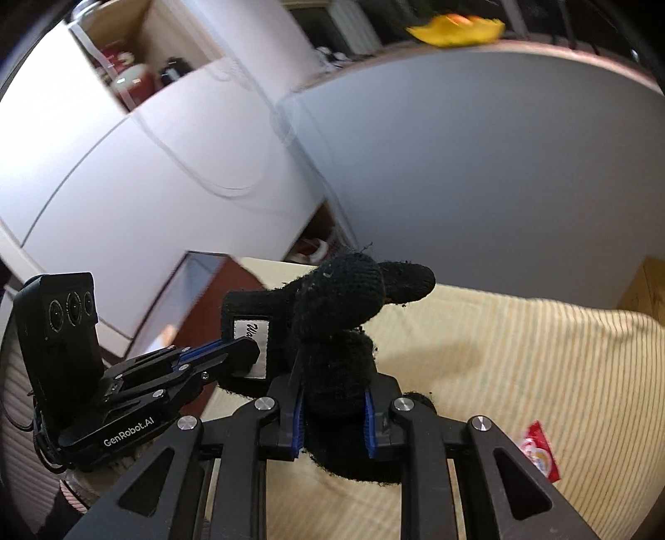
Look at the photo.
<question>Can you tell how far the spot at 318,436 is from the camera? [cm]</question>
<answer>8.2 cm</answer>
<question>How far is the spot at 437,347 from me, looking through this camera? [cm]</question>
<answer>22.6 cm</answer>
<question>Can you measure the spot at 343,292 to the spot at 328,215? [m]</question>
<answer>0.748 m</answer>
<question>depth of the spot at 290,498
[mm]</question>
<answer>194 mm</answer>
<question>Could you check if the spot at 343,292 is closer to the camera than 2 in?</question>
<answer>No</answer>
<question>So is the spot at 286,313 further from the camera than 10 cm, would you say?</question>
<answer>Yes</answer>
